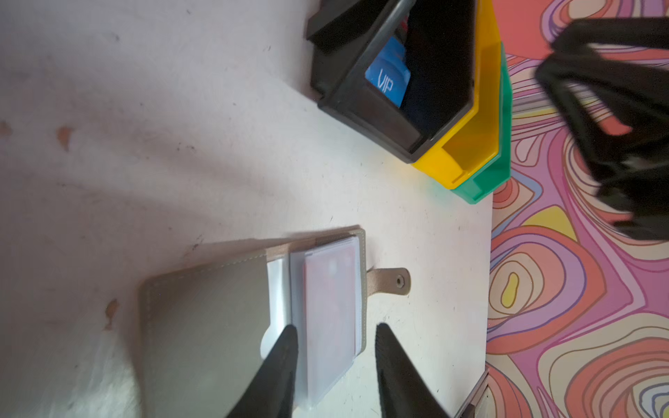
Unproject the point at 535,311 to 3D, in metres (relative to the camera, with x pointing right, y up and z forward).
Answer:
(0.530, -0.265, 0.622)

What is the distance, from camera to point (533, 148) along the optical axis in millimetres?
686

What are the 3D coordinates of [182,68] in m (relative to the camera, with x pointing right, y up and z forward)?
(-0.071, 0.060, 0.108)

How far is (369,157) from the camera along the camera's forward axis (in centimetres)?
22.0

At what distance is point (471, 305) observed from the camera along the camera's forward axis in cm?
51.4

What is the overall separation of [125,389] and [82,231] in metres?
0.062

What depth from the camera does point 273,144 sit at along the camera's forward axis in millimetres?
143

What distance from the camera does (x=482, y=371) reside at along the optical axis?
0.595 m

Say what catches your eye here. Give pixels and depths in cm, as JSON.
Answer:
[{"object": "red card", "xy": [329, 296], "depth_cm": 16.7}]

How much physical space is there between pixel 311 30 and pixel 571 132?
0.566 ft

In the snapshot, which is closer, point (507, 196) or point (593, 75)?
point (593, 75)

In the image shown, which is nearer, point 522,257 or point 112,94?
point 112,94

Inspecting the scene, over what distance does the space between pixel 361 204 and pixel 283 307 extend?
0.104m

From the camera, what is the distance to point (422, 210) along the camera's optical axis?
31.2cm

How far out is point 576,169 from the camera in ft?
2.027

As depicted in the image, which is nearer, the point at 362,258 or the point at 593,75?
the point at 593,75

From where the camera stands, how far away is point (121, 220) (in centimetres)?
9.4

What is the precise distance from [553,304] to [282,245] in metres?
0.778
